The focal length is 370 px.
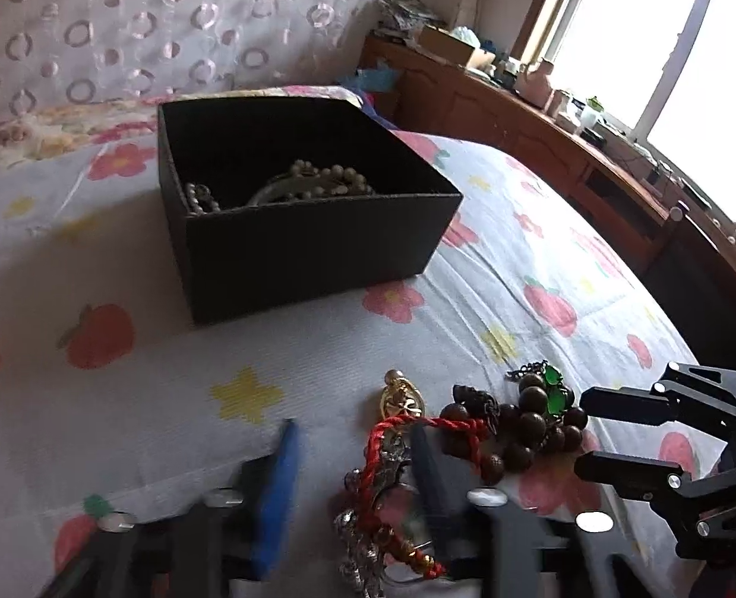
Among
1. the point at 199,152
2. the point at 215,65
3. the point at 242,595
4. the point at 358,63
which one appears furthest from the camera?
the point at 358,63

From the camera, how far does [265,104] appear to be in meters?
0.199

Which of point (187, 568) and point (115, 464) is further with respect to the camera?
point (115, 464)

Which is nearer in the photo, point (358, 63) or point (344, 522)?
point (344, 522)

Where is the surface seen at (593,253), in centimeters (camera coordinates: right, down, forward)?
(23.5, -5.3, 32.9)

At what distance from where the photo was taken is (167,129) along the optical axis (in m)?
0.172

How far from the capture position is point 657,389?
14.8cm

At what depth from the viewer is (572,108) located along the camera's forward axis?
1.294m

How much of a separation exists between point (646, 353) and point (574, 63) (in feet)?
6.364

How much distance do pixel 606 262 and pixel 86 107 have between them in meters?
1.403

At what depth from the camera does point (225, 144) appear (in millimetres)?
200

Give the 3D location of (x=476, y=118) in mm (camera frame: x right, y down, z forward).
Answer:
(477, -807, 1430)

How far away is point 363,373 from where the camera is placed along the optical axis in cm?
15.2

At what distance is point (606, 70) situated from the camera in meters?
1.268

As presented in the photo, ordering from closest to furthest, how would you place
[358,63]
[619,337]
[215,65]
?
[619,337], [215,65], [358,63]

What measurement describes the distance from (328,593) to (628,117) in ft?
6.543

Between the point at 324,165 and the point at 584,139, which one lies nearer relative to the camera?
the point at 324,165

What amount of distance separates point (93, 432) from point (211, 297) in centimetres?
7.1

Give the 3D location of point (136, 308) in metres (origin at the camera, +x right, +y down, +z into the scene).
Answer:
(-0.102, 0.002, 0.139)

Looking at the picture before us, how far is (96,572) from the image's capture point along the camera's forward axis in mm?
41

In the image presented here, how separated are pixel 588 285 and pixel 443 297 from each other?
166mm

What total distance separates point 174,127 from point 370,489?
0.683 feet

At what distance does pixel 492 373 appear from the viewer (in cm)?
17.3
